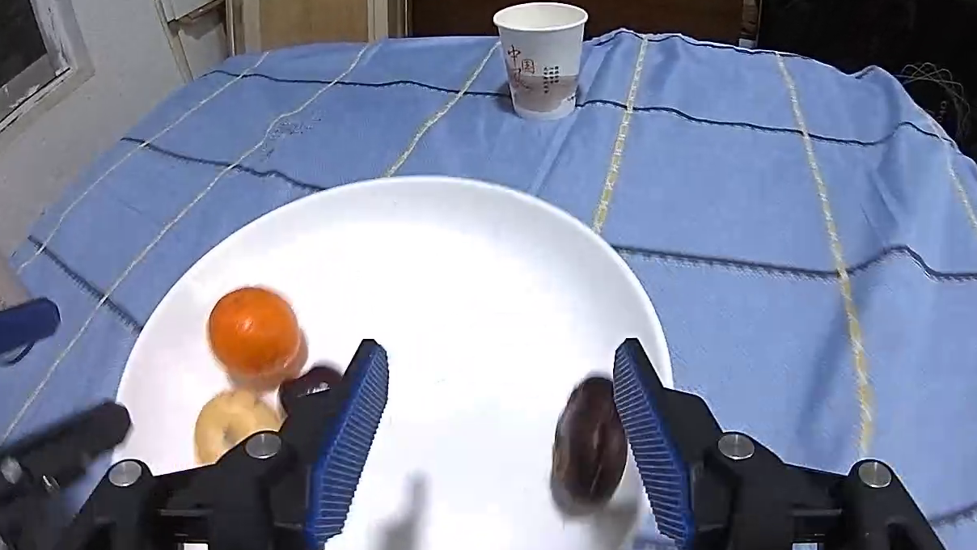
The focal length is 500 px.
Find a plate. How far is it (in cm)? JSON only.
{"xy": [468, 255], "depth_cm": 27.1}
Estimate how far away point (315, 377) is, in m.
0.192
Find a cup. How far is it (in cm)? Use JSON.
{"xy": [543, 58], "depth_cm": 36.2}
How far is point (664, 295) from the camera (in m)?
0.257
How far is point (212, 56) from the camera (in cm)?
136.7
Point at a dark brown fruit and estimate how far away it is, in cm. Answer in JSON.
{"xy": [587, 449], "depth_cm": 15.1}
